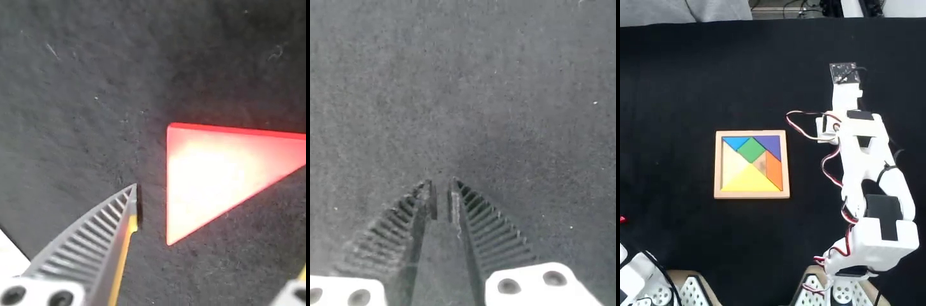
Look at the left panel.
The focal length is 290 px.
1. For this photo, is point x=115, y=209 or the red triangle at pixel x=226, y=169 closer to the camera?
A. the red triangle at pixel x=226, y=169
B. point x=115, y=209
B
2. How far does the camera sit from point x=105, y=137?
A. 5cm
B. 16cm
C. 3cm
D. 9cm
B
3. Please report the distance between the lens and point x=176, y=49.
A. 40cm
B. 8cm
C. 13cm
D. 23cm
C
